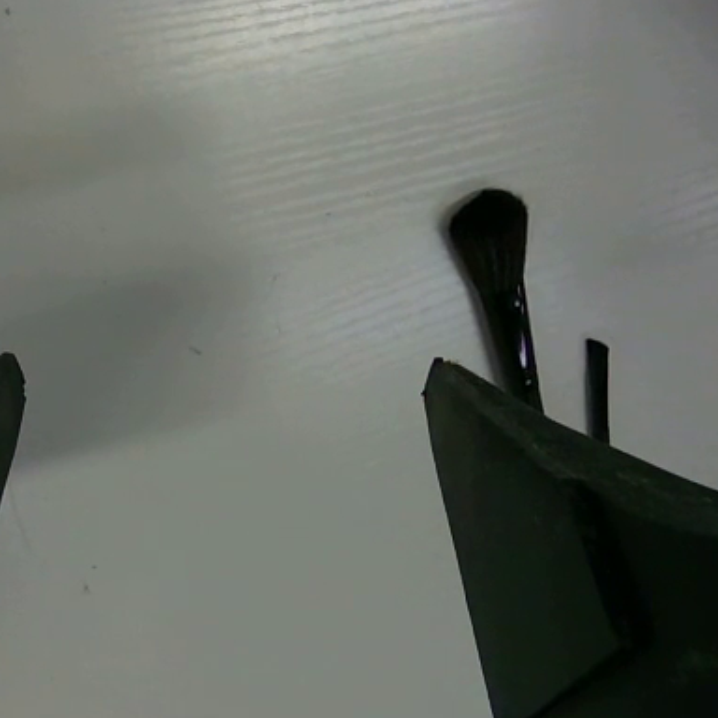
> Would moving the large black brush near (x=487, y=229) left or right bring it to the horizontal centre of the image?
left
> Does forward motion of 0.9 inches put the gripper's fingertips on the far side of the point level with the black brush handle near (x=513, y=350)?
Nope.
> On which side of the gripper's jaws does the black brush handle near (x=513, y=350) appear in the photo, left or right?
right
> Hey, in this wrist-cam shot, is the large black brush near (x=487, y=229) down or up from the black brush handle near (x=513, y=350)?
up
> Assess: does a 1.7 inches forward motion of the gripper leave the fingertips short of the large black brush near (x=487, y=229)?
Yep.
